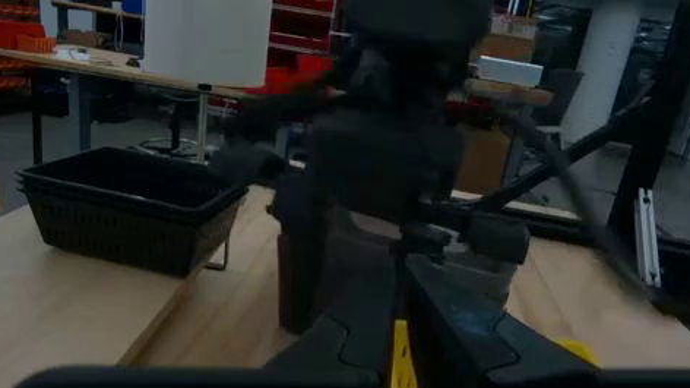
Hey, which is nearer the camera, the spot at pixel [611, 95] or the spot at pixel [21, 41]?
The spot at pixel [21, 41]

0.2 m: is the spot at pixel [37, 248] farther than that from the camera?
Yep

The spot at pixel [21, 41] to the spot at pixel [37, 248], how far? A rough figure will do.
2.6 m

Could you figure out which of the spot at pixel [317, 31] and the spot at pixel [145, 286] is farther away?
The spot at pixel [317, 31]

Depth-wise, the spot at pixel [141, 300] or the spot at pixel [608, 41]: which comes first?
The spot at pixel [141, 300]

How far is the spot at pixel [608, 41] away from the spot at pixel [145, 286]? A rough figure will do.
4.9 m

